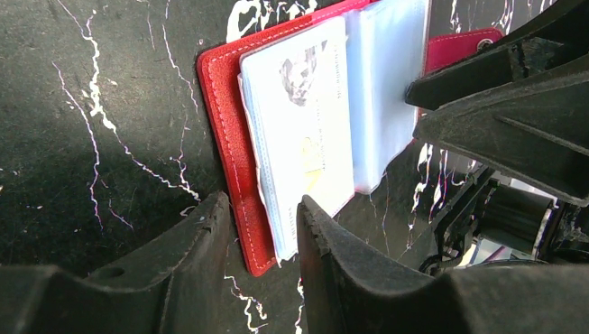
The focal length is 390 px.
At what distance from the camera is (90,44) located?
4.00 inches

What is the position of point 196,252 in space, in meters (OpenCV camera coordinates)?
(-0.022, 0.019, 0.088)

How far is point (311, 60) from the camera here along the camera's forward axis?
0.519 ft

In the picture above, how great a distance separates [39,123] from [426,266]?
35.0cm

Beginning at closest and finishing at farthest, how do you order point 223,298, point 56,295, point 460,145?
point 56,295, point 223,298, point 460,145

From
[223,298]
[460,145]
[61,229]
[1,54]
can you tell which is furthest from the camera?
[460,145]

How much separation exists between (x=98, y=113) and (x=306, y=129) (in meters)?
0.085

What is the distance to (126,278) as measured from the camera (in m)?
0.069

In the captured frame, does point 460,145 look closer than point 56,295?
No

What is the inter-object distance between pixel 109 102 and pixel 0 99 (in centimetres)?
2.7

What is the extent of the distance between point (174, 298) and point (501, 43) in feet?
0.702

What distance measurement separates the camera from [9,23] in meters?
0.087

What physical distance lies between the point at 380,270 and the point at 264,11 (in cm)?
10.7

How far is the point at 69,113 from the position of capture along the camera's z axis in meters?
0.102

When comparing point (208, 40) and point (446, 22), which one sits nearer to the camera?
point (208, 40)

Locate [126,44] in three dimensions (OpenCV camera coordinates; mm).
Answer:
(-49, -36, 109)

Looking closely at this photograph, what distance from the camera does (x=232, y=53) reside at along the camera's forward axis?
13.5cm

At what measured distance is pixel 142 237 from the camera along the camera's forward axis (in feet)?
0.430

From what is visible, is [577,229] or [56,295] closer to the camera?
[56,295]

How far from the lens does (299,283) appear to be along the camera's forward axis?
0.216m

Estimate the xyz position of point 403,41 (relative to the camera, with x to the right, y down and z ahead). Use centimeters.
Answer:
(5.7, -6.6, 20.7)

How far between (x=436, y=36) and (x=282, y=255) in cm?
17.2

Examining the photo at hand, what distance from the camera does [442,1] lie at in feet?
0.823
